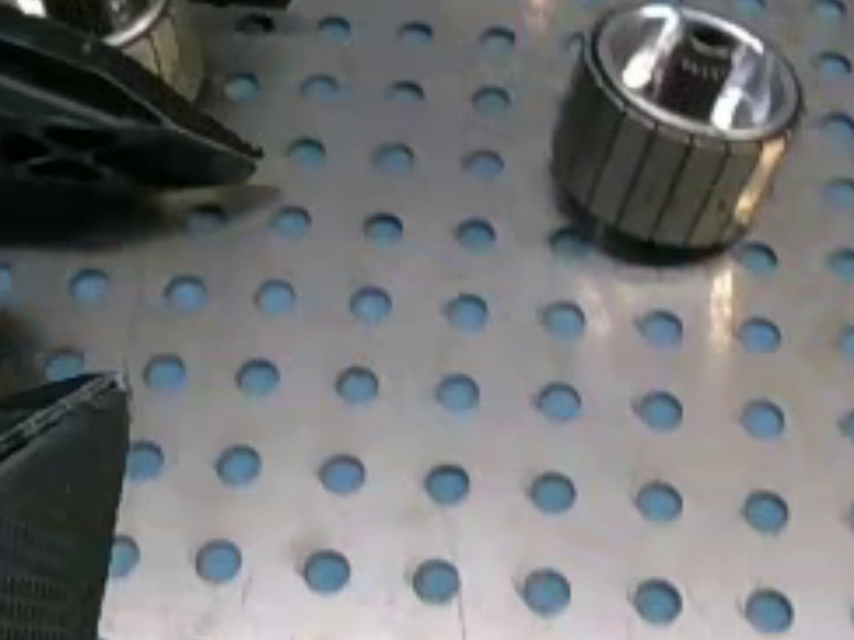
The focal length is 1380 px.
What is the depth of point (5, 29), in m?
0.20
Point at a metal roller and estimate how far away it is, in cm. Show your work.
Pixel: (680, 113)
Opposite edges: (630, 242), (715, 16)
Size in the image = √((715 − 630)² + (242 − 16)²) = 241 px
Actual size ≈ 3.9 cm
Distance = focal length × actual size ÷ size in the image = 1380 × 3.9 ÷ 241 = 22.3 cm
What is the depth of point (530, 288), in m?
0.22
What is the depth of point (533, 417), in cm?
20.7
